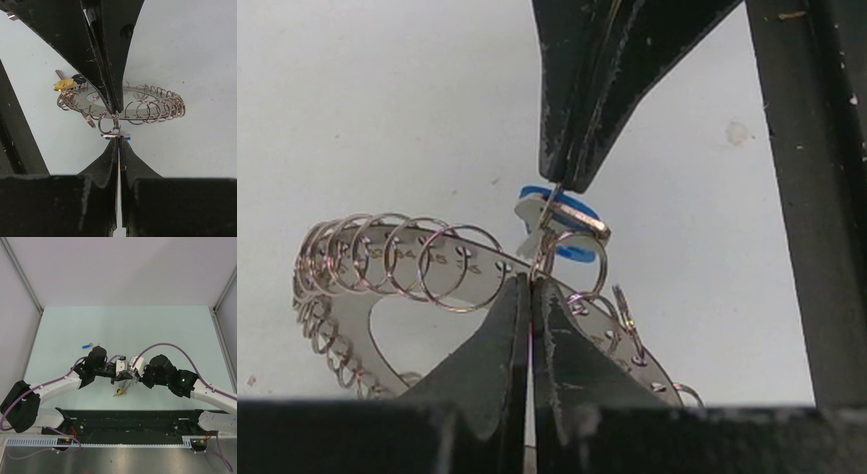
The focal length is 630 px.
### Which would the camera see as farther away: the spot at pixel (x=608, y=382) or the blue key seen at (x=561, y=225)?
That would be the blue key seen at (x=561, y=225).

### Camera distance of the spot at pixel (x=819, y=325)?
Approximately 11.1 inches.

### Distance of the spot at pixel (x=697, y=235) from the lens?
Its depth is about 11.6 inches.

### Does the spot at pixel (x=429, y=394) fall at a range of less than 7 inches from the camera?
yes

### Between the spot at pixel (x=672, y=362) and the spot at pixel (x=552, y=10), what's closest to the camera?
The spot at pixel (x=552, y=10) is nearer the lens.

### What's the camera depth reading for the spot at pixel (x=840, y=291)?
About 11.3 inches.

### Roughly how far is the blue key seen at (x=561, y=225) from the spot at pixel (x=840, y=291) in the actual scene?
Roughly 7.2 inches.

